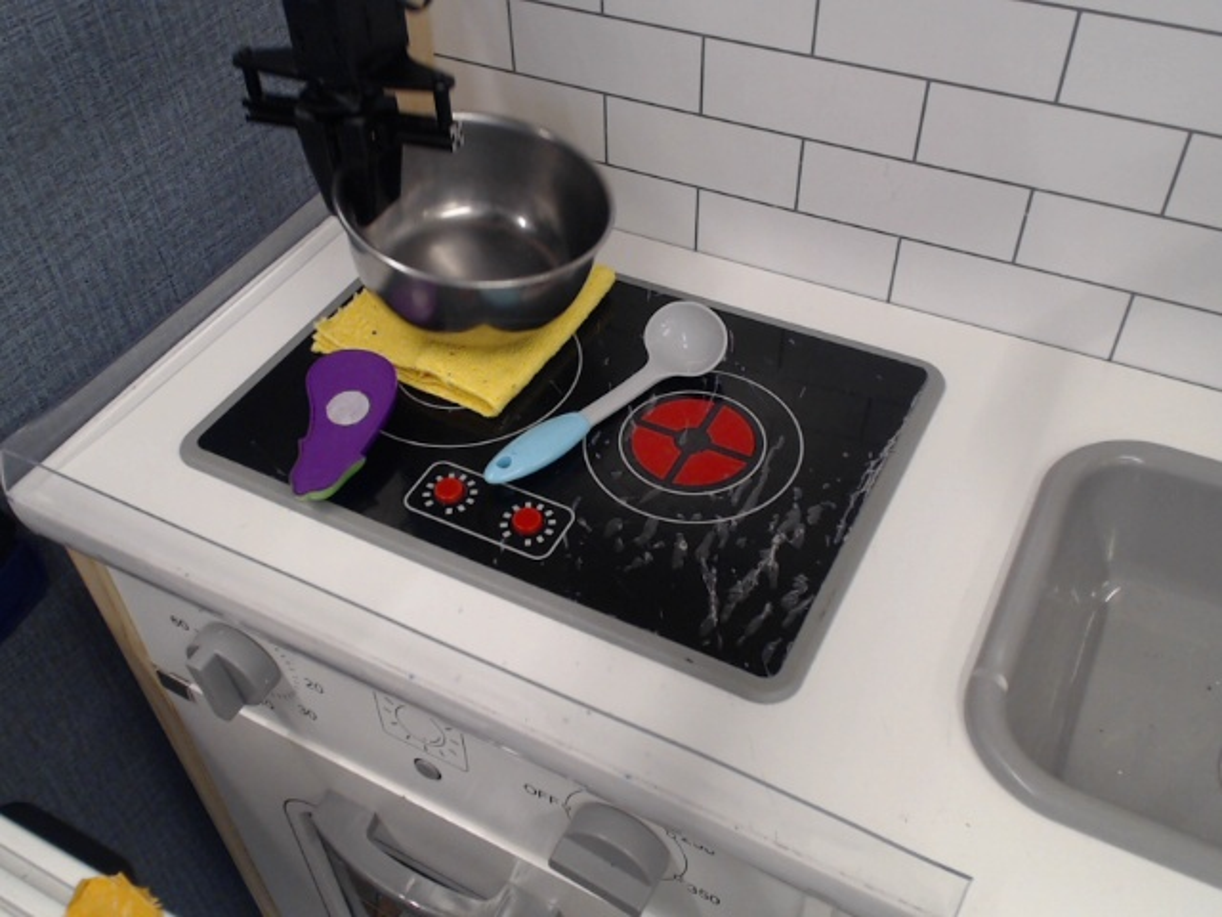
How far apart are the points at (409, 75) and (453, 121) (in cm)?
2.5
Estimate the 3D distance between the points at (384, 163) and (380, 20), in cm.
6.0
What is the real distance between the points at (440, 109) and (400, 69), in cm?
2.4
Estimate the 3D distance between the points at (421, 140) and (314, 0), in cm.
6.7
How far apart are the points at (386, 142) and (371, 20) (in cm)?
4.9
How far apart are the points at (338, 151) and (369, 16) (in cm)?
6.3
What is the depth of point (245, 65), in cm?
49.4
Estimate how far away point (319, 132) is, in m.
0.49
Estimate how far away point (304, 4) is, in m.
0.46
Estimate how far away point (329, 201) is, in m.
0.51
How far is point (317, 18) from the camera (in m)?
0.46
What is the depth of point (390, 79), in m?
0.47
